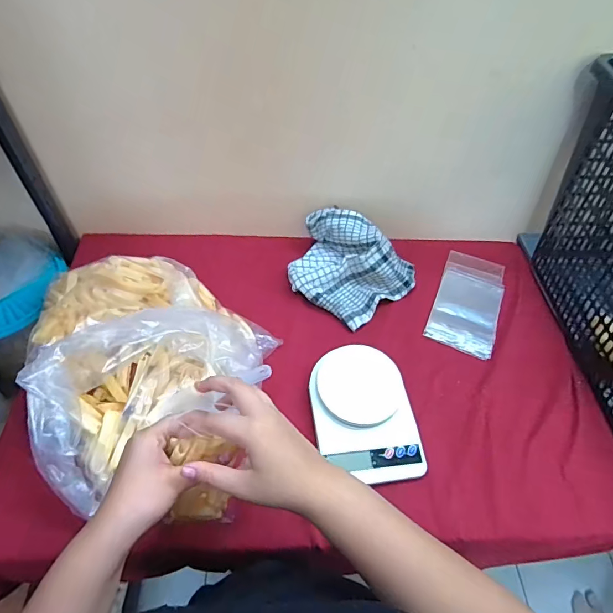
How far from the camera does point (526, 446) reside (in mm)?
536

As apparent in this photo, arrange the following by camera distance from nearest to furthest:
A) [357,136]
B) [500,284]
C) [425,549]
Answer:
1. [425,549]
2. [500,284]
3. [357,136]

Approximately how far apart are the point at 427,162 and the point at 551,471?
22.84 inches

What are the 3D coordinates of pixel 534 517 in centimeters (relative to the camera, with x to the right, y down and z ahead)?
(27.3, 25.2, 49.3)

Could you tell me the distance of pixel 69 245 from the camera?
72.1cm

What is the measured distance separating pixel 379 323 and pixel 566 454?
0.974 ft

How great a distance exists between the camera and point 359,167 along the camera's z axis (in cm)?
84.5

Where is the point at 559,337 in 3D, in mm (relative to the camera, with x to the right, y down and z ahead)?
(388, 48, 633)

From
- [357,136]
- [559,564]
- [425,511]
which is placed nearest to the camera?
[425,511]

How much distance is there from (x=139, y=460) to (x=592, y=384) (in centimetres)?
58.1

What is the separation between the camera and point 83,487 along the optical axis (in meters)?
0.433

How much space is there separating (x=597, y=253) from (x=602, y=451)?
0.841ft

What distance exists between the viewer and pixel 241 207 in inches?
33.56

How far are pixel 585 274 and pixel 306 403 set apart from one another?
42.1 cm

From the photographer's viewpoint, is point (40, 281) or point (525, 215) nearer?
point (40, 281)

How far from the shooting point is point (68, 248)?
28.42 inches

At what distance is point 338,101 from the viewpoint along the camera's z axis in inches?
31.45

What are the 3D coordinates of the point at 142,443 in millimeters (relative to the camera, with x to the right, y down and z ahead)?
(-141, 118, 354)

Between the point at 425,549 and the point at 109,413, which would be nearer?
the point at 425,549

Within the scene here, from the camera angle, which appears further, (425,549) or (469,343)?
(469,343)

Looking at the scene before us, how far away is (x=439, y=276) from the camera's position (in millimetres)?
721

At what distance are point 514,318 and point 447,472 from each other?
0.945 ft

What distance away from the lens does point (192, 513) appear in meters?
0.393
